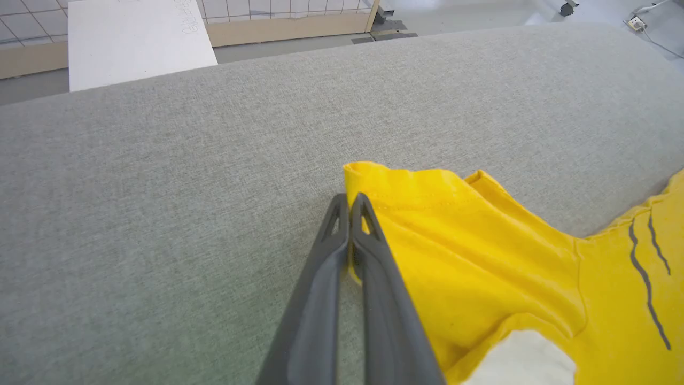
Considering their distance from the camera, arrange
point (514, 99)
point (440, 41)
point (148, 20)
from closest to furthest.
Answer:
1. point (514, 99)
2. point (440, 41)
3. point (148, 20)

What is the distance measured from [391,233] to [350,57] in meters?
0.141

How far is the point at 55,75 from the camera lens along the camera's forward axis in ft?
1.830

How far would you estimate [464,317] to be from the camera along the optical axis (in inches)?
4.77

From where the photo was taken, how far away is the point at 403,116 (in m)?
0.175

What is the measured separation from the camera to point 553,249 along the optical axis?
145 millimetres

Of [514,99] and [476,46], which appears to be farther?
[476,46]

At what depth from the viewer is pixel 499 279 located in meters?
0.132

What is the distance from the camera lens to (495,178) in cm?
16.6

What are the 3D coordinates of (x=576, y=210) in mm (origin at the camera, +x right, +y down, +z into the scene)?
(158, 19, 170)

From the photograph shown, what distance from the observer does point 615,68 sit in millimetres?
302

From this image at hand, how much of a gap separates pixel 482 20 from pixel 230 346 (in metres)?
1.278

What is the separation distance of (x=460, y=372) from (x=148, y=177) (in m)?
0.168

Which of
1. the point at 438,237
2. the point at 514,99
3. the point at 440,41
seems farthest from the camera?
the point at 440,41

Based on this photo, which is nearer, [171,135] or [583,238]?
[171,135]

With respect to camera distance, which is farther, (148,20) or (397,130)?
(148,20)

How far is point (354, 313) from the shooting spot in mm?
114

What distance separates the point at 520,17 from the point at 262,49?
1107 millimetres

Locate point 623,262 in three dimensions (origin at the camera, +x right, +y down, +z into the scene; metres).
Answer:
(0.180, 0.051, 0.157)

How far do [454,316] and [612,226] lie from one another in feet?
0.471

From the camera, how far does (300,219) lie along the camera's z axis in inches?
5.01

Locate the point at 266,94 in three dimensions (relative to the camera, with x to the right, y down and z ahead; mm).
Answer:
(-47, -56, 163)

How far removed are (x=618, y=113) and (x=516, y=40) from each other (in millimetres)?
125
